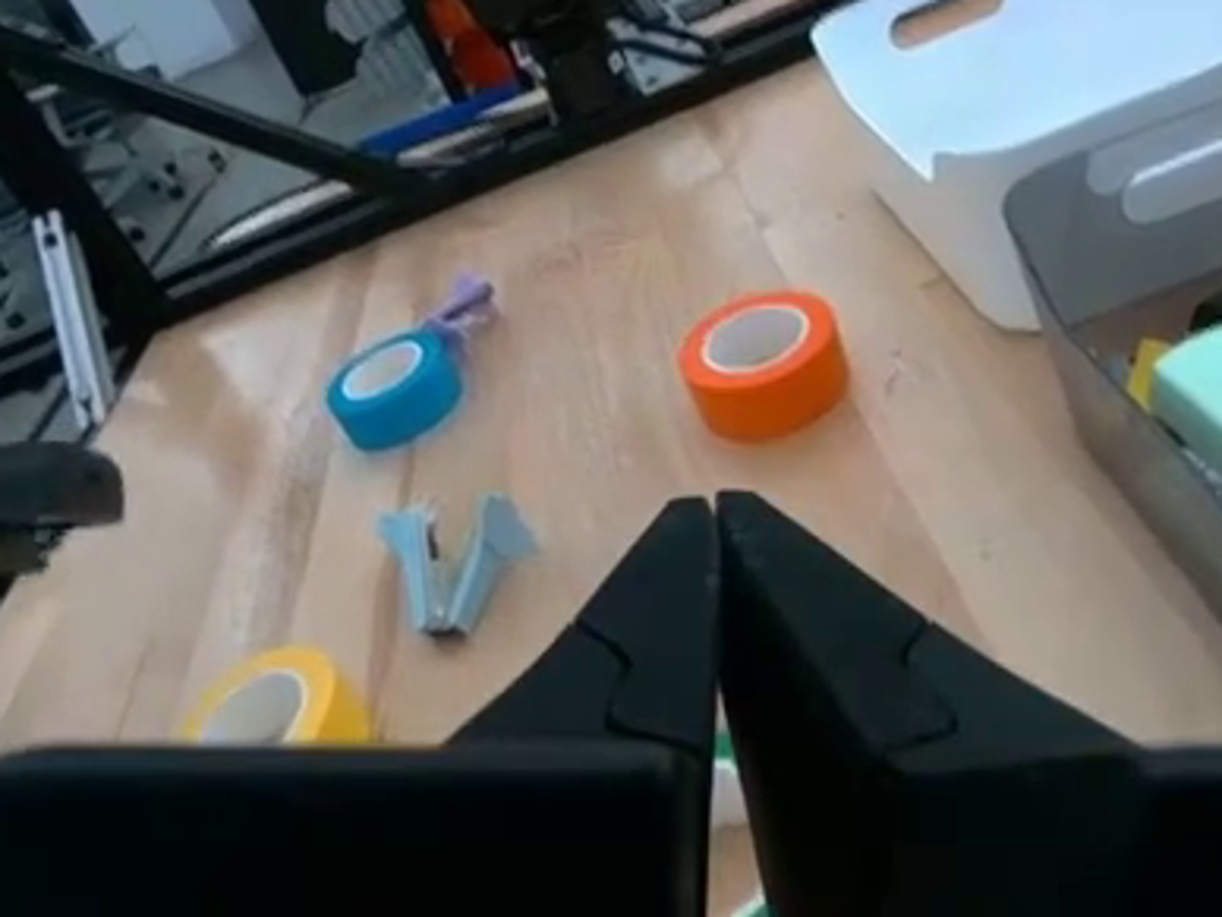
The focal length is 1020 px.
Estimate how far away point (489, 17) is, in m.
0.650
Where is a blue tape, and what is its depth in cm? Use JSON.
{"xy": [398, 386], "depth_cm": 47.7}
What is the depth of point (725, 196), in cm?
56.5
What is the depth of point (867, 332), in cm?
41.3
